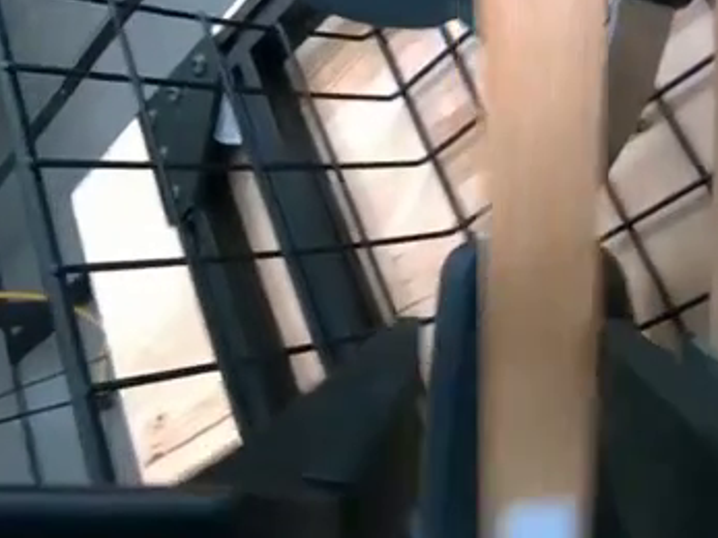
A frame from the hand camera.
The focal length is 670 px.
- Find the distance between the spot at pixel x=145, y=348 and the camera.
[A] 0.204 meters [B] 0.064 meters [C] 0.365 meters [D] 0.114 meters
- [C]
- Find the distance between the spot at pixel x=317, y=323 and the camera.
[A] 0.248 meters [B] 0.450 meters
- [A]
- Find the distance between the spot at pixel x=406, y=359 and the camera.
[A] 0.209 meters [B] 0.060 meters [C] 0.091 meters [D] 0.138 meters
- [C]
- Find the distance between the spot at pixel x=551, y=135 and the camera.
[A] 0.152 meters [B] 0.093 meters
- [B]
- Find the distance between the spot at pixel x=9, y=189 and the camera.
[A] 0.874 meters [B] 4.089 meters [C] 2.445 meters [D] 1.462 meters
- [C]
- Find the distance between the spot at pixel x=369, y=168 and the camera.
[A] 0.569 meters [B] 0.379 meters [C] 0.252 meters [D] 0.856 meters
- [C]
